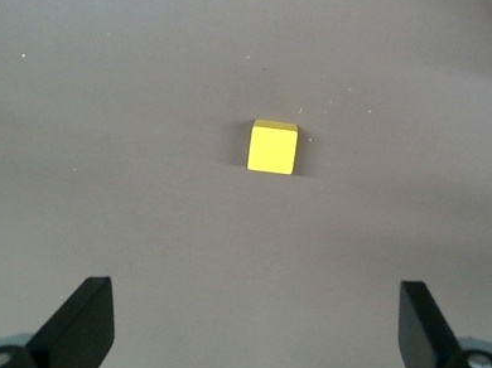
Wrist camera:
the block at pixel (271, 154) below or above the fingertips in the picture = above
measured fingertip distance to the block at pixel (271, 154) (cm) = 37.3
